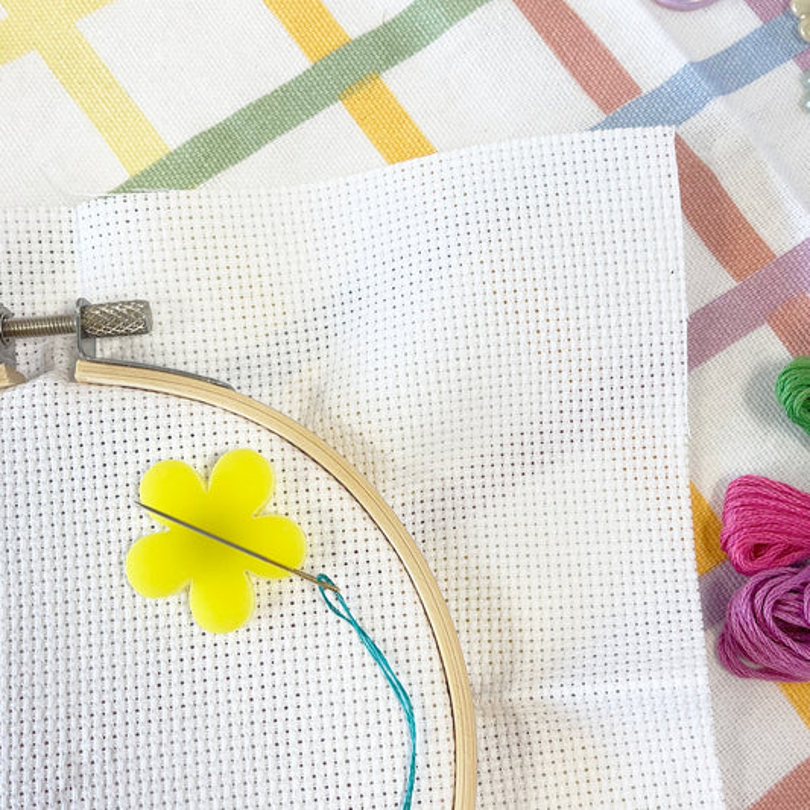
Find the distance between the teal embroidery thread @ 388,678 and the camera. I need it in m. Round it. Approximately 0.23 metres
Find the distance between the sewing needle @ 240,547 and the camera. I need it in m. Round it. Approximately 0.22 metres
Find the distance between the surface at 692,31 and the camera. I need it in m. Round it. Approximately 0.27 metres
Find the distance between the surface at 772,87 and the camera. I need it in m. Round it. Approximately 0.27 metres
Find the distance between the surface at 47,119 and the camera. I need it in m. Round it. Approximately 0.25 metres
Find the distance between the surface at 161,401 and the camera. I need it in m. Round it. Approximately 0.23 metres
